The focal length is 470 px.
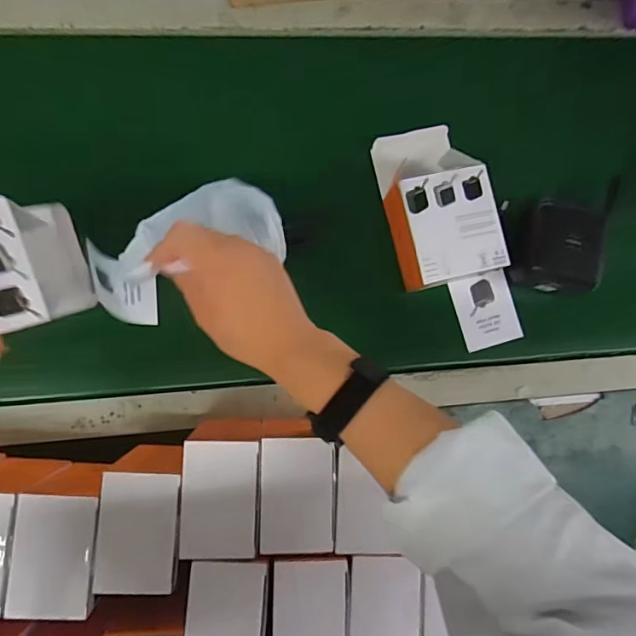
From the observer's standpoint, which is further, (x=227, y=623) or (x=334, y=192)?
(x=334, y=192)

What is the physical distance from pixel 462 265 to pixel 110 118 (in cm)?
46.7

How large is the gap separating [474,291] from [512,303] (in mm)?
48

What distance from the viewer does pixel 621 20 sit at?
0.585 metres

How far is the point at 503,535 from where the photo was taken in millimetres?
263

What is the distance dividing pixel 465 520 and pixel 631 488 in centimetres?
39.5

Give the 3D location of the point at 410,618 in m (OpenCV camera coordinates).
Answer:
(0.080, 0.259, 0.403)

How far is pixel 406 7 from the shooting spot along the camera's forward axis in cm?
57.0

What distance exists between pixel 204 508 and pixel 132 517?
0.058m

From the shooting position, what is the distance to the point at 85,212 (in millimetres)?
624

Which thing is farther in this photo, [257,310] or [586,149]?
[586,149]

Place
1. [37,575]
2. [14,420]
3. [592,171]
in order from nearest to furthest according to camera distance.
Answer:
[37,575], [14,420], [592,171]

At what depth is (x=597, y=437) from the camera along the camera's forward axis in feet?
1.797

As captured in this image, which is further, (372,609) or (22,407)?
(22,407)

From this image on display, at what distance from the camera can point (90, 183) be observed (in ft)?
2.030

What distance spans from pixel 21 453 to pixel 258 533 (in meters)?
0.271

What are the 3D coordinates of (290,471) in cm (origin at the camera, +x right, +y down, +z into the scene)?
(-2.4, 13.2, 40.6)

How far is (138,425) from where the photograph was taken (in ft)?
1.652

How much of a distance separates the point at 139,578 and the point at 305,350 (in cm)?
23.8

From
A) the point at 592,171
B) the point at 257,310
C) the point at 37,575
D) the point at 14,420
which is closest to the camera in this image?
the point at 257,310

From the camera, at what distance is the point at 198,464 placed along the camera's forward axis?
0.396m

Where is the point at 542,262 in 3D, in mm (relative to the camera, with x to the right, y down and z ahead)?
(246, -61, 518)

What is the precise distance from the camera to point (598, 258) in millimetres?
511
